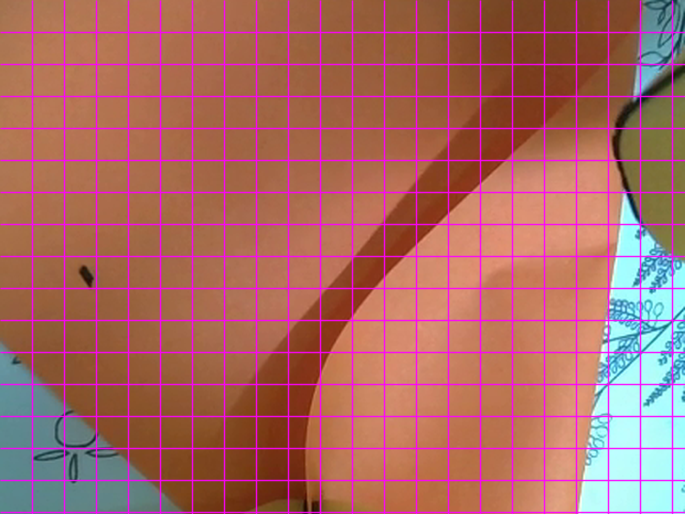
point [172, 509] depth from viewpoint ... 86 millimetres
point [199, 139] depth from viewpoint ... 82 millimetres
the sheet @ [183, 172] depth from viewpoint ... 81 millimetres
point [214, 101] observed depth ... 82 millimetres
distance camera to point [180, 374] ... 83 millimetres
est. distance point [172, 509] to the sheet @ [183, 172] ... 47 millimetres
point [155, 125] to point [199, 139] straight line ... 6 millimetres
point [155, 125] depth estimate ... 80 millimetres
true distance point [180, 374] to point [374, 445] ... 31 millimetres
